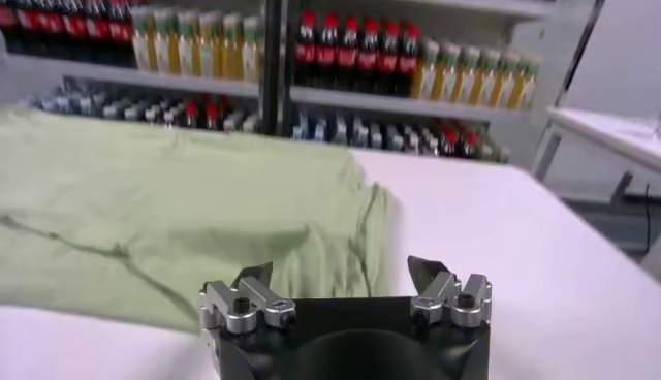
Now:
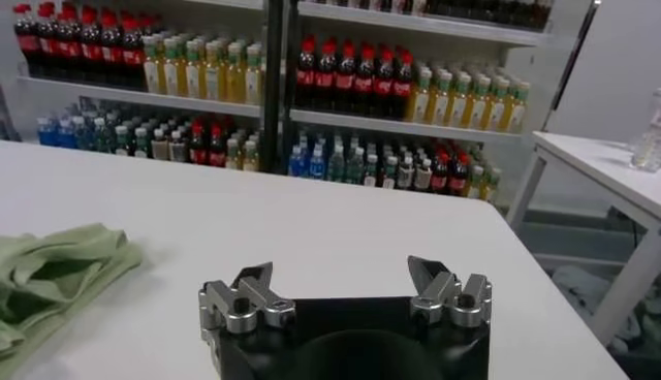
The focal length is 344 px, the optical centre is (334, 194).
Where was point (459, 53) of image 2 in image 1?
[464, 28]
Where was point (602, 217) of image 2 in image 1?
[606, 201]
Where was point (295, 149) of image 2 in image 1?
[296, 130]
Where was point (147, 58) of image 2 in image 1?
[135, 32]
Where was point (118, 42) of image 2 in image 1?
[103, 15]
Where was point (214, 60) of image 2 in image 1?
[208, 35]
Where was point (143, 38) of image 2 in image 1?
[130, 11]
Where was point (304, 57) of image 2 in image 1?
[304, 31]
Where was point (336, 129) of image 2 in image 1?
[337, 110]
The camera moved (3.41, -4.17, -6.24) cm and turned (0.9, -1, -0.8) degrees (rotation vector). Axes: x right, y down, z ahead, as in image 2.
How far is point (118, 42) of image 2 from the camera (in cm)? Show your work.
Match in image 1: (103, 15)
Lens distortion: small
Without the rotation = (103, 15) rotated by (-0.9, 1, 0.8) degrees = (116, 21)
Disparity in y = 21 - 42 = -21 px
Pixels from centre = 21 - 194 = -173 px
Depth = (focal length * move down - pixels from centre * move ahead) / disparity = (344 * (-4.17) - (-173) * (-6.24)) / (-21) = (-1434.48 - 1079.52) / (-21) = -2514 / (-21) = 119.7 cm
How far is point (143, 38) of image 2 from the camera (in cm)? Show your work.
Match in image 1: (130, 11)
Lens distortion: small
Without the rotation = (130, 11) rotated by (-0.9, 1, 0.8) degrees = (142, 17)
Disparity in y = 17 - 38 = -21 px
Pixels from centre = 17 - 194 = -177 px
Depth = (focal length * move down - pixels from centre * move ahead) / disparity = (344 * (-4.17) - (-177) * (-6.24)) / (-21) = (-1434.48 - 1104.48) / (-21) = -2538.96 / (-21) = 120.9 cm
